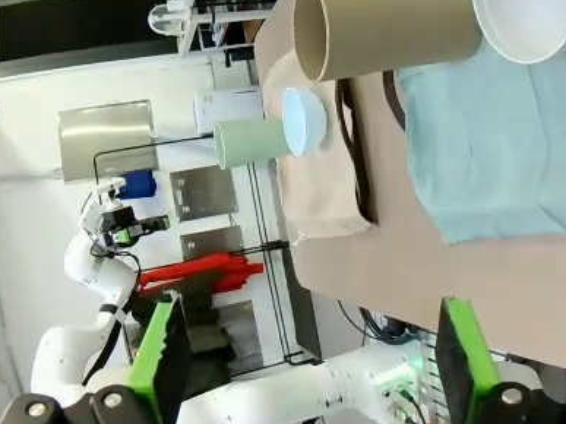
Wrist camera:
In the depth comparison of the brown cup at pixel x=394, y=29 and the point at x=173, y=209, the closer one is the brown cup at pixel x=394, y=29.
